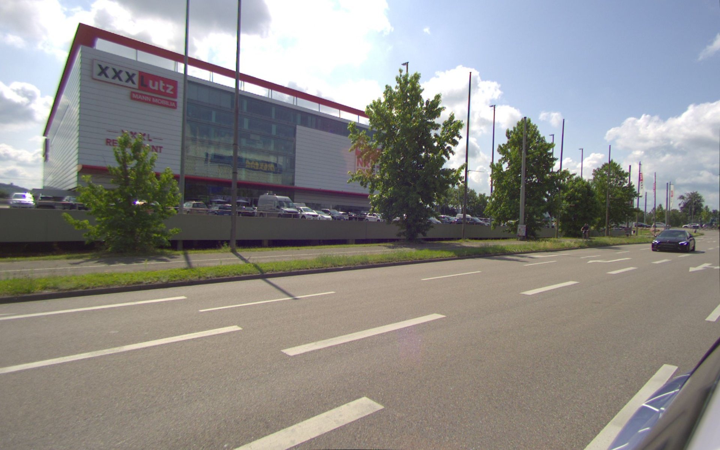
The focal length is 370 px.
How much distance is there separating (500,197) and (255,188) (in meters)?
56.6

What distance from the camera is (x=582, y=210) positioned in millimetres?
40691

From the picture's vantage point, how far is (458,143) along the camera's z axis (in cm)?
2223

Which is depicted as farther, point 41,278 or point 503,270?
point 503,270

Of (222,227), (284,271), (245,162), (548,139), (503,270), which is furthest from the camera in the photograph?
(245,162)

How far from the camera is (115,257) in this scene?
467 inches

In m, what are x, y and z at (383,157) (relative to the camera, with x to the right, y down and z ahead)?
(1.71, -3.75, 22.93)

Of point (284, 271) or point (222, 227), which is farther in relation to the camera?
point (222, 227)

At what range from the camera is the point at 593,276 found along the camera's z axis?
10.8 metres

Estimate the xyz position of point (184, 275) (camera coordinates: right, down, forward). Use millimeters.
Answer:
(-4165, 1279, 9097)

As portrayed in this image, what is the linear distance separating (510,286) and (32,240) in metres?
17.7

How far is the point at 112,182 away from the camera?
43.2 ft

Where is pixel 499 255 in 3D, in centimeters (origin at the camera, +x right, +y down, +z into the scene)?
(683, 158, 1759)

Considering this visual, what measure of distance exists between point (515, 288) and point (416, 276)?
9.04 feet

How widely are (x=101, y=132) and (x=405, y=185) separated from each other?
59.2 metres

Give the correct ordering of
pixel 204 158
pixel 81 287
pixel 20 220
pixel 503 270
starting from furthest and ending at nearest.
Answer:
pixel 204 158
pixel 20 220
pixel 503 270
pixel 81 287

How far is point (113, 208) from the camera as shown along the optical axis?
12666 millimetres

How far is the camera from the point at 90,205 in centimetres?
1211

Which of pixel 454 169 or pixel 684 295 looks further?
pixel 454 169

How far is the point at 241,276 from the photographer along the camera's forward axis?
9.66m

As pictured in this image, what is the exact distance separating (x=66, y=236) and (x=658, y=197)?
87.8 metres

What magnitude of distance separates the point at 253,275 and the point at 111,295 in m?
3.22

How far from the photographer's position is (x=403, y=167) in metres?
21.6
